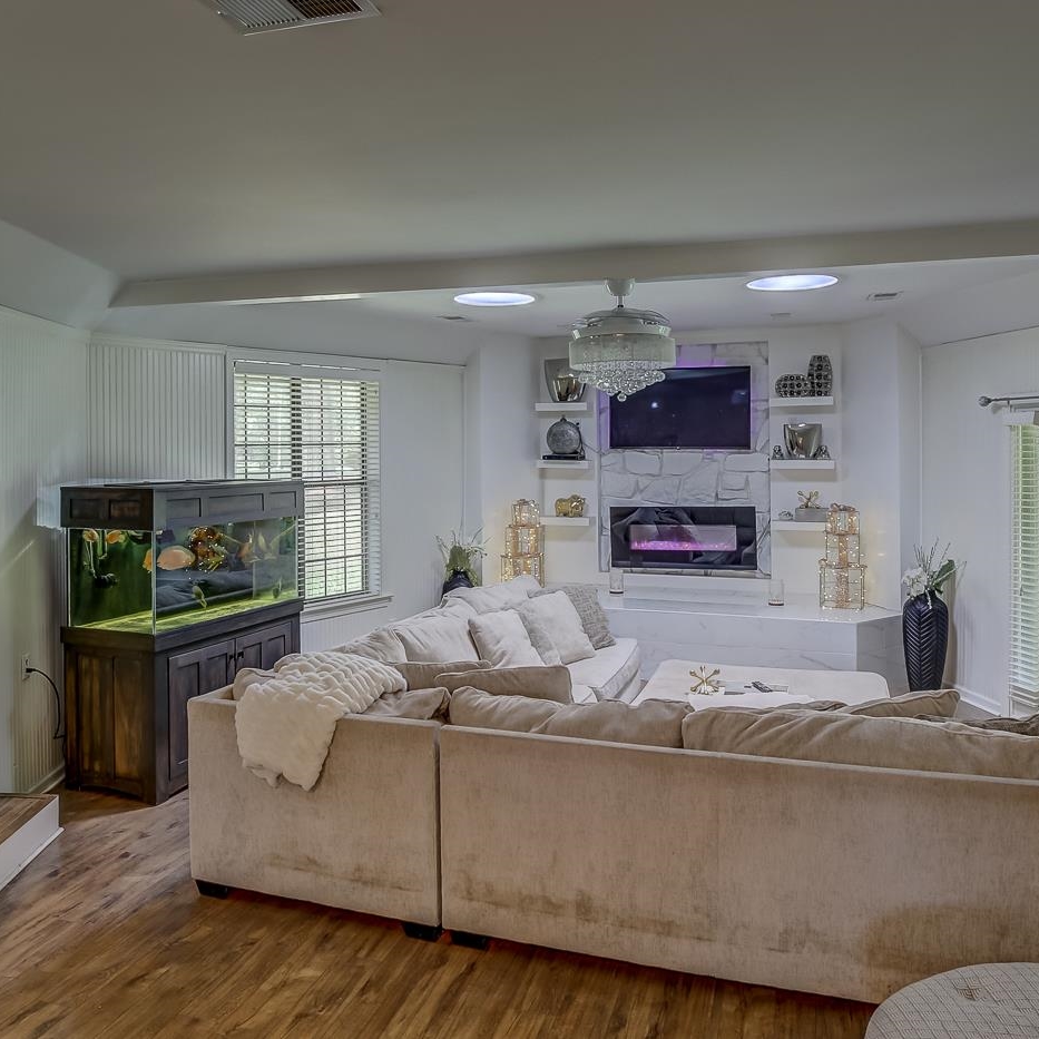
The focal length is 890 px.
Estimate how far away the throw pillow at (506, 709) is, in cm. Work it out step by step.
Edges: (449, 701), (550, 718)
Actual size ~ 33.8 cm
Size in the image = sqrt((550 - 449)**2 + (718 - 701)**2) = 102 px
Distance from the camera = focal length * actual size / size in the image = 890 * 33.8 / 102 = 294.9 cm
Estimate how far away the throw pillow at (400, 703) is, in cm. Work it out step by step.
Edges: (362, 712), (448, 704)
Actual size ~ 29.3 cm
Size in the image = sqrt((448 - 362)**2 + (712 - 704)**2) = 86 px
Distance from the camera = focal length * actual size / size in the image = 890 * 29.3 / 86 = 303.2 cm
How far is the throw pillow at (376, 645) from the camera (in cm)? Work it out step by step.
Edges: (338, 646), (406, 662)
Actual size ~ 30.9 cm
Size in the image = sqrt((406 - 338)**2 + (662 - 646)**2) = 70 px
Distance from the camera = focal length * actual size / size in the image = 890 * 30.9 / 70 = 392.9 cm
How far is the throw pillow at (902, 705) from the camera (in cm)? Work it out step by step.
Edges: (845, 708), (957, 707)
Actual size ~ 35.3 cm
Size in the image = sqrt((957 - 845)**2 + (708 - 707)**2) = 112 px
Distance from the camera = focal length * actual size / size in the image = 890 * 35.3 / 112 = 280.5 cm
